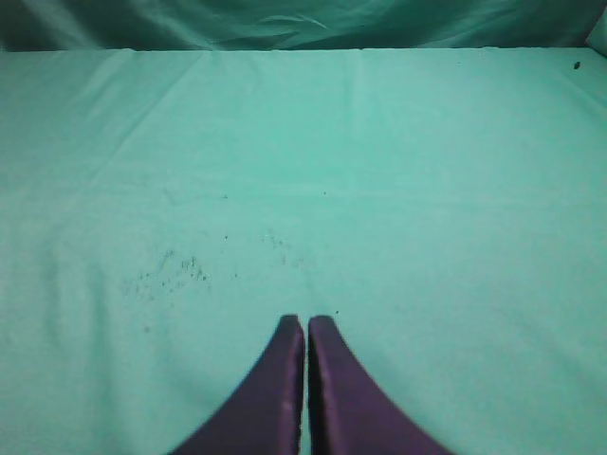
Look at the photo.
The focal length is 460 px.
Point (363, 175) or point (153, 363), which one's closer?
Point (153, 363) is closer.
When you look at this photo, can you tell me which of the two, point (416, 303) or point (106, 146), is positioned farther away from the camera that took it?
It would be point (106, 146).
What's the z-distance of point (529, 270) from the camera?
The depth is 30.3 centimeters.
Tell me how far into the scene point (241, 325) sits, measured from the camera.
28.1 centimeters from the camera.
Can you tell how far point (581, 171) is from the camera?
Estimated at 38.7 centimeters.
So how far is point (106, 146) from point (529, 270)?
Somewhere around 40.0 centimeters.
